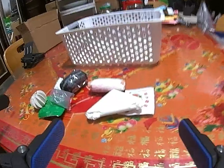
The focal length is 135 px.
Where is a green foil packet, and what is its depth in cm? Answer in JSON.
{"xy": [50, 110], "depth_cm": 24.9}
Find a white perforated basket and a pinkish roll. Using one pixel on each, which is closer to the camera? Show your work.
White perforated basket: at (114, 43), depth ≈ 31.9 cm
Pinkish roll: at (106, 85), depth ≈ 27.3 cm
Compare the depths: 27.3 < 31.9
Closer: pinkish roll
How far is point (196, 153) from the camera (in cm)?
7.0
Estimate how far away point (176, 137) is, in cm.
18.1
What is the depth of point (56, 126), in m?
0.093
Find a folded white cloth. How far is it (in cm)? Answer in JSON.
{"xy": [120, 104], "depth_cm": 22.6}
